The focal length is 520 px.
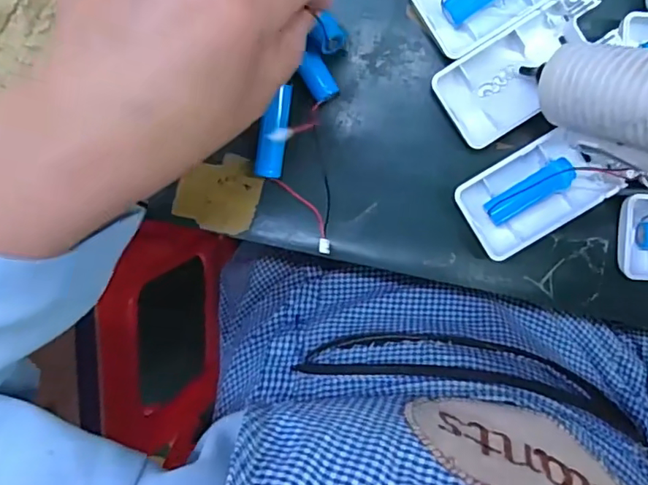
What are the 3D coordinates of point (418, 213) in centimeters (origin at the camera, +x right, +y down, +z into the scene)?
(5.3, -1.7, 28.2)

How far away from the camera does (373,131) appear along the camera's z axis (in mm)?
276

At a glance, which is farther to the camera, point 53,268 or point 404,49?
point 404,49

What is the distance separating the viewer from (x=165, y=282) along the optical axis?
3.140 feet

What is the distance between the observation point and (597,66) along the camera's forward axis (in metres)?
0.196

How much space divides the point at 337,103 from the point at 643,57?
14.8cm

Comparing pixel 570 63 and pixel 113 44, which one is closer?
pixel 113 44

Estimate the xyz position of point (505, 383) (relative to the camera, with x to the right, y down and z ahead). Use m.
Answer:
(0.115, 0.087, 0.328)

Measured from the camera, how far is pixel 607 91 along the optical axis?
0.190m

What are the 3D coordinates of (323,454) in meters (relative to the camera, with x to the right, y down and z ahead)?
(0.001, 0.083, 0.223)

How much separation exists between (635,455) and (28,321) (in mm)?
335

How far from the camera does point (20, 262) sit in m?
0.205

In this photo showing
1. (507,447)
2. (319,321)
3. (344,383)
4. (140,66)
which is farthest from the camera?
(319,321)

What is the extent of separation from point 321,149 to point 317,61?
0.046 meters

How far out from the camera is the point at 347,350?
0.361 metres

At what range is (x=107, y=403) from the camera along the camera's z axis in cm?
63.8

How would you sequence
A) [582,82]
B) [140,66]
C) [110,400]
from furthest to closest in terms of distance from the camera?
[110,400] → [582,82] → [140,66]

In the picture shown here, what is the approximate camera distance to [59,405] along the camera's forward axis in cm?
52.0

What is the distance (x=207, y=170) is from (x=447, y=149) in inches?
5.12

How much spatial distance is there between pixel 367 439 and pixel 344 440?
0.010 meters

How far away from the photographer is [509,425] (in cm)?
28.1

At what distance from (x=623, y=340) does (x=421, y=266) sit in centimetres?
23.3

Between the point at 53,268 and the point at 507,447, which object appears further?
the point at 507,447
